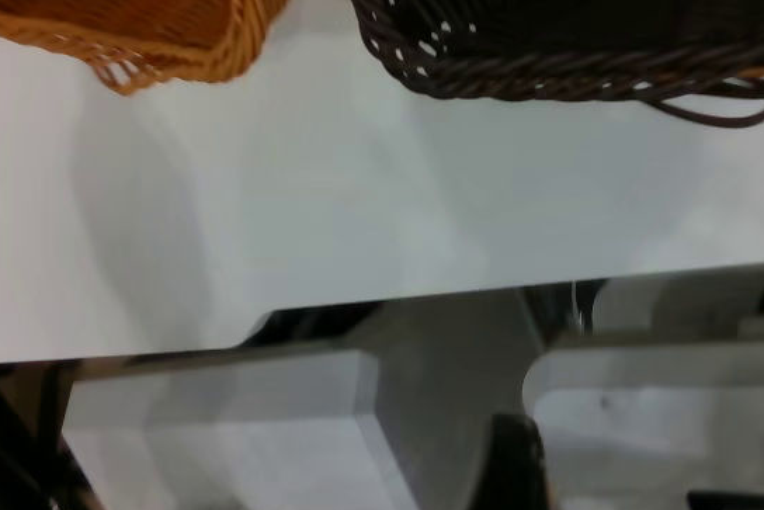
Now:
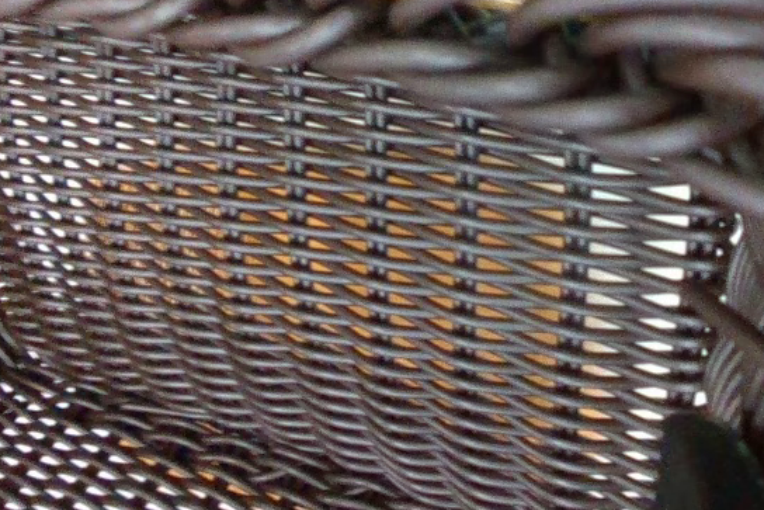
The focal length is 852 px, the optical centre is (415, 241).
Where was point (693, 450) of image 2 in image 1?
on the gripper
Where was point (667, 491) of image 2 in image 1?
on the gripper
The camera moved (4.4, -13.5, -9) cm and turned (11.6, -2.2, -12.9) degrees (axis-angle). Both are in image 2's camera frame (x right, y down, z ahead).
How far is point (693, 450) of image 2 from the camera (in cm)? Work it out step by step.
In image 1: it moves with the camera, so can't triangulate
Depth ≈ 11.1 cm
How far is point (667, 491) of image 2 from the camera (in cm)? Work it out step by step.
In image 1: it moves with the camera, so can't triangulate
Depth ≈ 11.7 cm
